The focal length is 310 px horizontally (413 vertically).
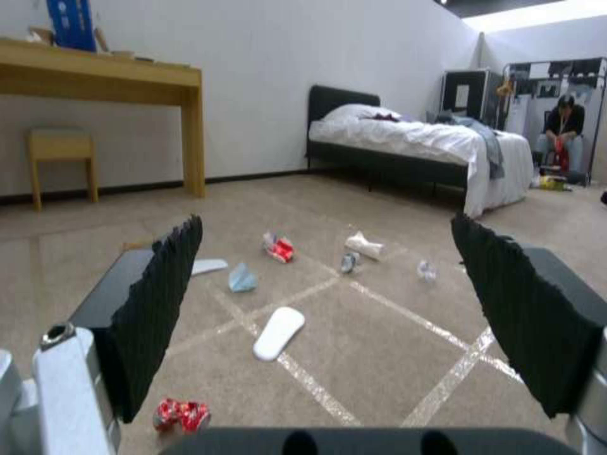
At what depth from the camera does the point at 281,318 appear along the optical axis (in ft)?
3.73

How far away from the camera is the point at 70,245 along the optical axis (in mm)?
1625

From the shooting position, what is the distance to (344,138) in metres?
3.47

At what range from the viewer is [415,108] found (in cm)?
542.9

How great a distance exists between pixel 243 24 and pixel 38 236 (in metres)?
2.26

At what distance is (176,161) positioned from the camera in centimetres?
289.8

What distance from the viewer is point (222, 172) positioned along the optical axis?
3188 mm

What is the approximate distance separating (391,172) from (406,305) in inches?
77.90

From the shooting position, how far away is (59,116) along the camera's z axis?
228.0cm

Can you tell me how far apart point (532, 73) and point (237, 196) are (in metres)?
5.21

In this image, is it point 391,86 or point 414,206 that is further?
point 391,86

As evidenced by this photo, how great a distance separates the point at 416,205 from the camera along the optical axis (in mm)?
2867

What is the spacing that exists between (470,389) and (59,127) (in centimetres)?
269.9

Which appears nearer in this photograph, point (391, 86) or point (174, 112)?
point (174, 112)

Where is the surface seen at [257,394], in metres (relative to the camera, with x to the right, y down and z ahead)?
(-0.131, 0.343, 0.838)

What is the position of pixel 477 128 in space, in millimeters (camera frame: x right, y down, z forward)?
(1519, -658, 2721)

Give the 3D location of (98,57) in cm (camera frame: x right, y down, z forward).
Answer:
(-138.7, -85.7, 204.8)

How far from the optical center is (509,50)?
6.21 metres

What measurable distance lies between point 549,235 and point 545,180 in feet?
7.54

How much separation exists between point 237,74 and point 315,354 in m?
2.71

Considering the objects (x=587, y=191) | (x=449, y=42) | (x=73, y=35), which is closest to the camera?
(x=73, y=35)

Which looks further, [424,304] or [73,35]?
[73,35]

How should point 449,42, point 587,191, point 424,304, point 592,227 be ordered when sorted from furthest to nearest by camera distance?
point 449,42, point 587,191, point 592,227, point 424,304
